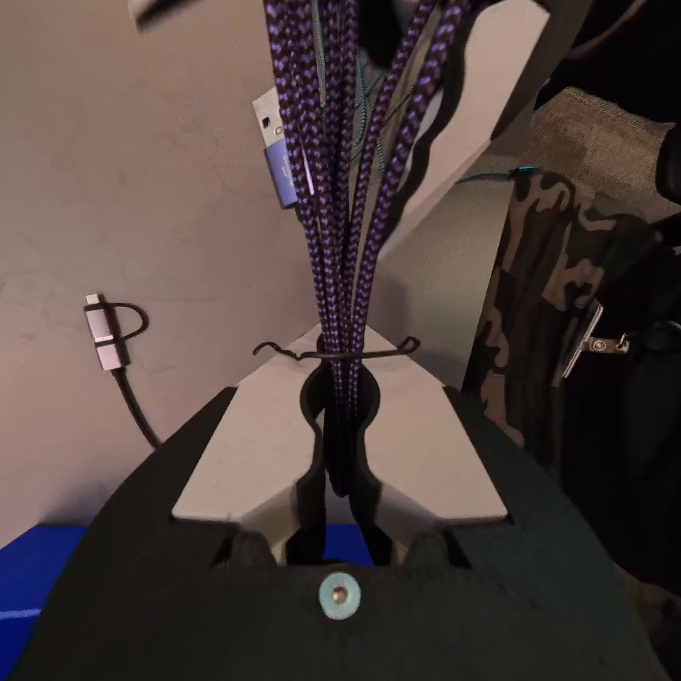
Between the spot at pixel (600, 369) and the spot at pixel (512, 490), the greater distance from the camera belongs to the spot at pixel (600, 369).
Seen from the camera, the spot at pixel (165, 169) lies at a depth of 27.0 centimeters.
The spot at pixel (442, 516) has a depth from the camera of 6.1 centimeters.
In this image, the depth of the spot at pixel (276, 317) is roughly 29.3 centimeters.
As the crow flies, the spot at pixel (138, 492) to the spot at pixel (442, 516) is 5.9 centimeters.
